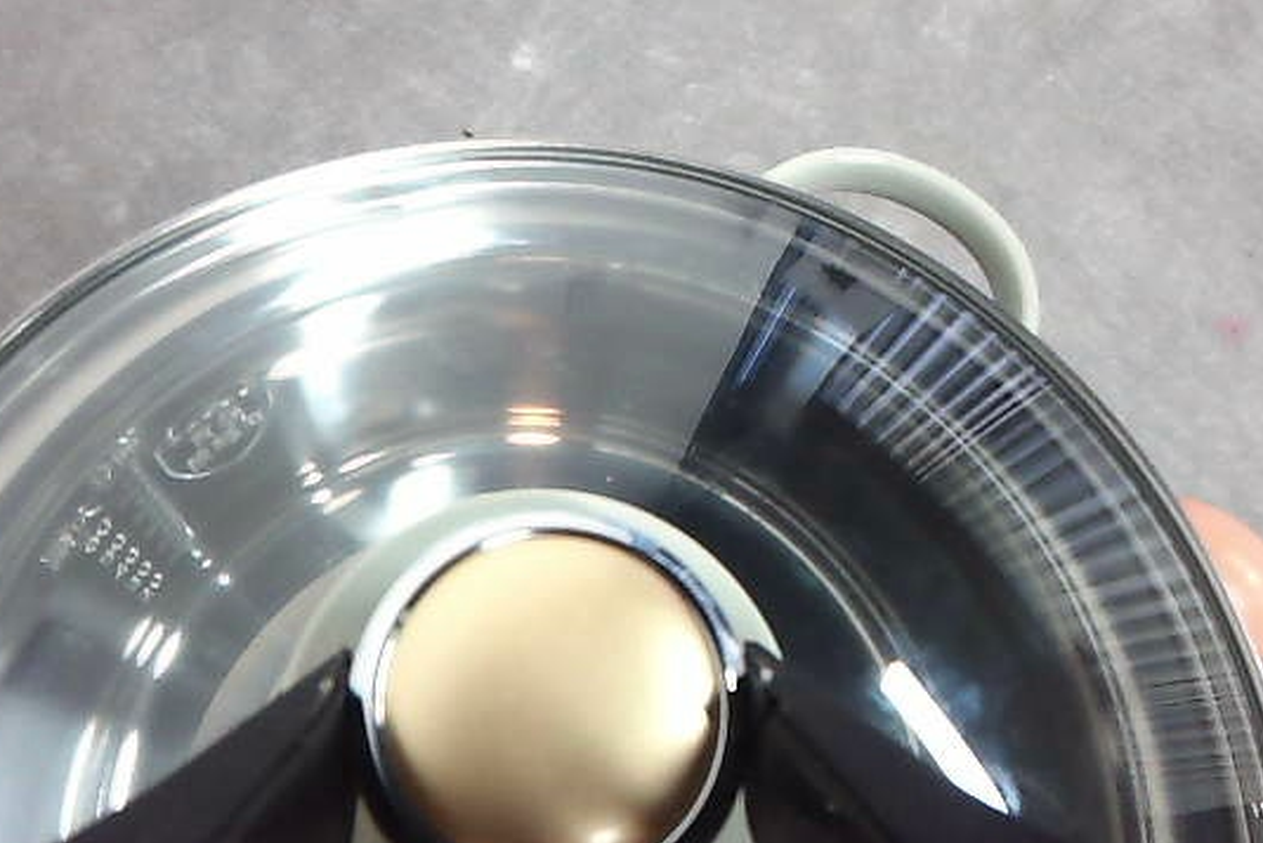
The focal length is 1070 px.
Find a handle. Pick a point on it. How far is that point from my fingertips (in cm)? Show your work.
Where the fingertips would meet: pixel (548, 683), depth ≈ 13.3 cm
Handle: pixel (891, 175), depth ≈ 24.0 cm
Forward = object depth − fingertip depth = 24.0 − 13.3 = 10.7 cm
Right of the fingertips ≈ 7.6 cm
Down from the fingertips ≈ -9.2 cm
Distance = √(forward² + right² + down²) = √(10.7² + 7.6² + (-9.2)²) = 16.0 cm
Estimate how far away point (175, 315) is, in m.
0.207
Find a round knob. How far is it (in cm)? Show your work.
Location: (555, 683)
Edges: (385, 698), (720, 715)
Size in pixels = √((720 − 385)² + (715 − 698)²) = 335 px
True size ≈ 3.8 cm
Depth = focal length × true size / size in pixels = 1070 × 3.8 / 335 = 12.1 cm
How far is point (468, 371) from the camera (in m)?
0.231
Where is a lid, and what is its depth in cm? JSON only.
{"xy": [754, 430], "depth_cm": 23.4}
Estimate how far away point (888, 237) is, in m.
0.213
